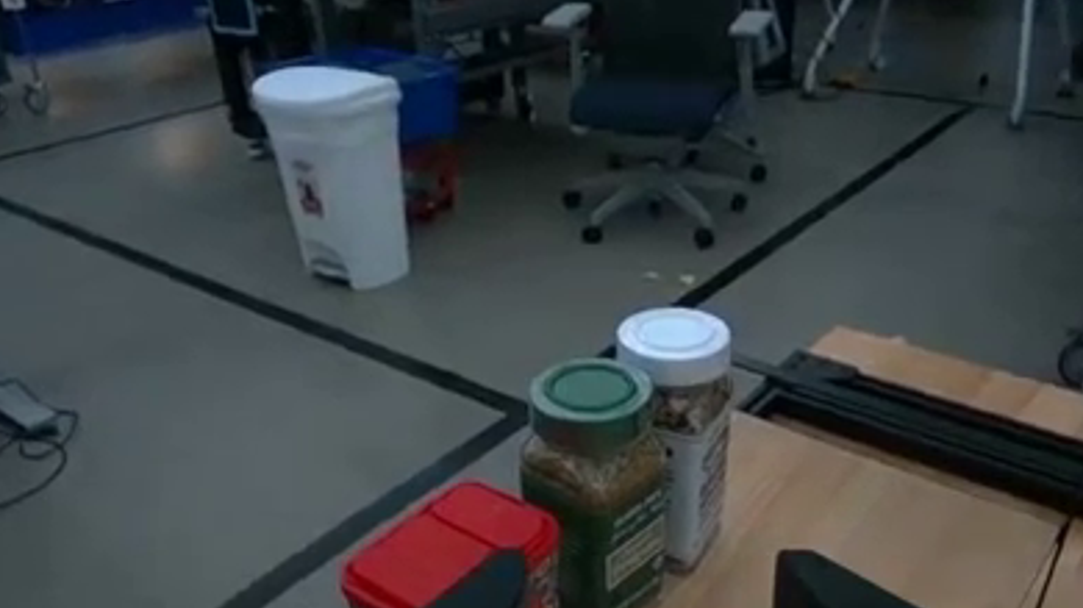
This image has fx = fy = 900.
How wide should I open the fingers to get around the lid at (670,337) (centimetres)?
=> 4.3
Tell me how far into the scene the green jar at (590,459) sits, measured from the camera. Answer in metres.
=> 0.314
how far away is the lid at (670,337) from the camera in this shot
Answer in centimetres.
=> 35.0
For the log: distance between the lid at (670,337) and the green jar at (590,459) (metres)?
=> 0.067
